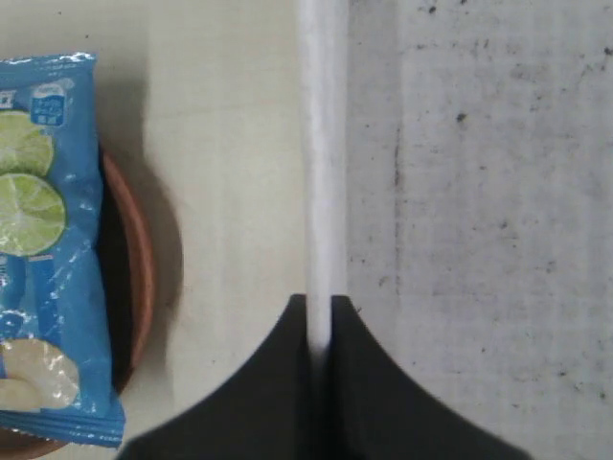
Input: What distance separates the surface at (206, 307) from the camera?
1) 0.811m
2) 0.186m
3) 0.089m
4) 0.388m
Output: 2
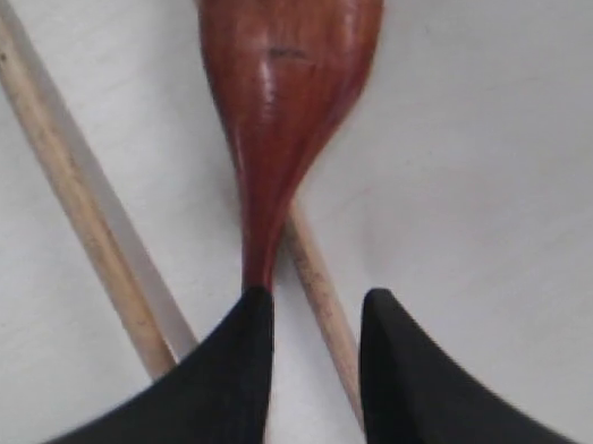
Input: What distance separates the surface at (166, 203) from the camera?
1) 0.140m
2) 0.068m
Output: 1
